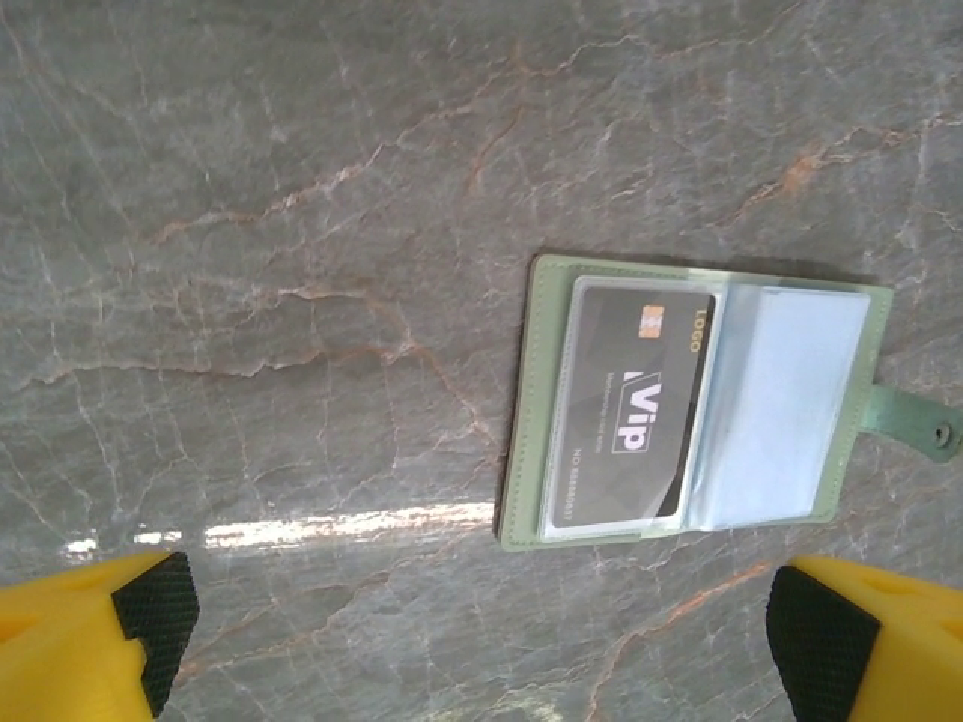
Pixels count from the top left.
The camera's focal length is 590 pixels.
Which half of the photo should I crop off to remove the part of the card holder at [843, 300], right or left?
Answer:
Right.
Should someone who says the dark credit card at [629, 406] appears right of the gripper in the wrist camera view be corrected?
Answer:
No.
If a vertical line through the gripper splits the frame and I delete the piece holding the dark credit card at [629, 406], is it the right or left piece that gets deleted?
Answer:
Right.
